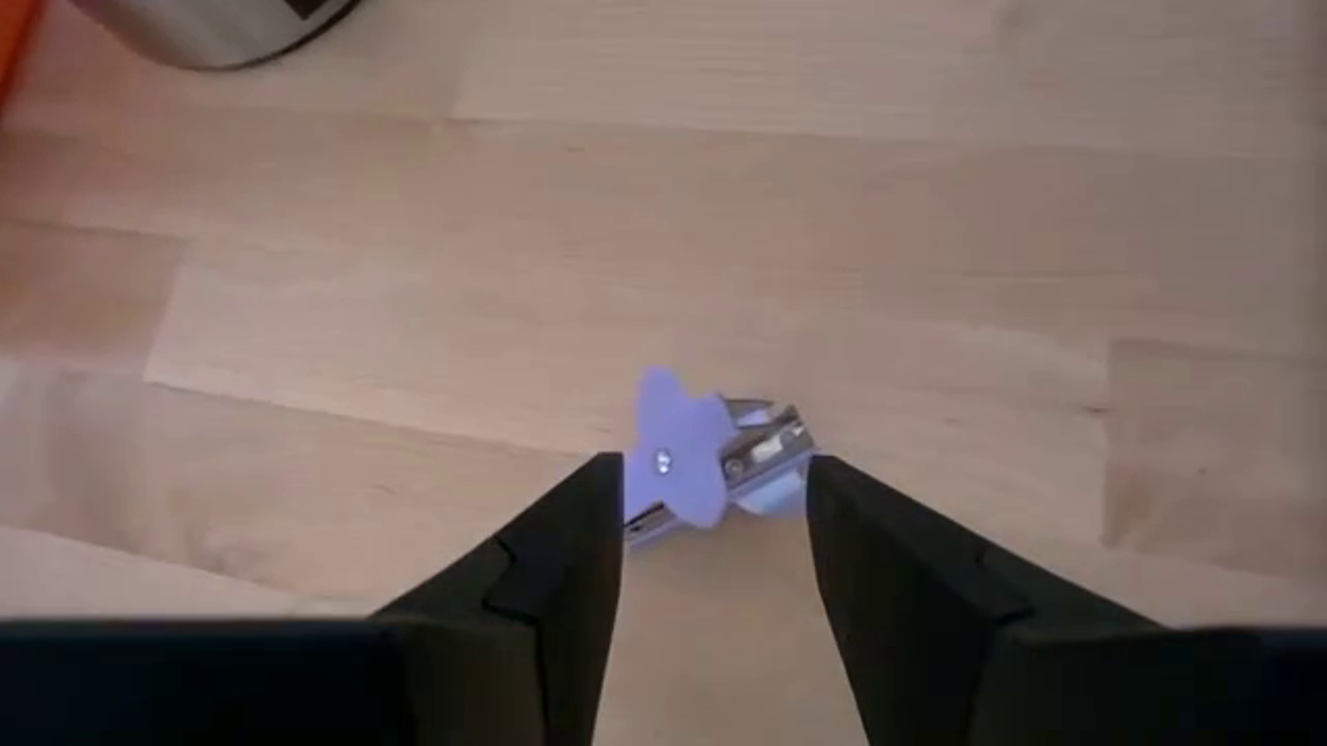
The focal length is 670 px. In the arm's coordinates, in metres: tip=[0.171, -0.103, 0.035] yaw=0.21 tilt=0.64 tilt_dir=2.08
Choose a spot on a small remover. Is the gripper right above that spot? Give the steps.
Small remover: pixel (706, 467)
Going straight down, the gripper lands at: (749, 503)
Error right in the image ≈ -0.009 m
Error up in the image ≈ 0.007 m
Image right, in the arm's axes = (cos(yaw), sin(yaw)) = (cos(0.21), sin(0.21)) = (0.978, 0.208)
Image up, in the arm's axes = (-sin(yaw), cos(yaw)) = (-0.208, 0.978)
Move = error right × image right + error up × image up = -0.009 × (0.978, 0.208) + 0.007 × (-0.208, 0.978) = (-0.010, 0.005) m
New position = tip + move = (0.171, -0.103) + (-0.010, 0.005) = (0.161, -0.098) m
Distance to move = √((-0.010)² + 0.005²) = 0.011 m
Lined up (within 0.02 m)? 0.011 < 0.02, so yes
